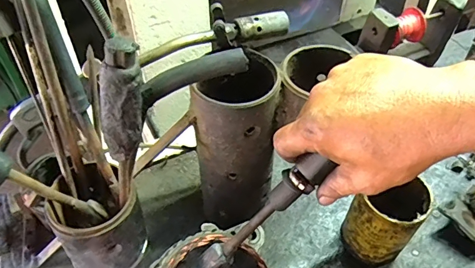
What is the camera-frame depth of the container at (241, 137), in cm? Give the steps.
Edge pixels: (246, 48), (227, 228)
Physical size parallel to the image plane ≈ 20.7 cm
Size in pixels = sqrt((246 - 227)^2 + (228 - 48)^2) = 181 px
Focal length ≈ 420 px
Distance from the camera = focal length * physical size / size in pixels = 420 * 20.7 / 181 = 48.0 cm
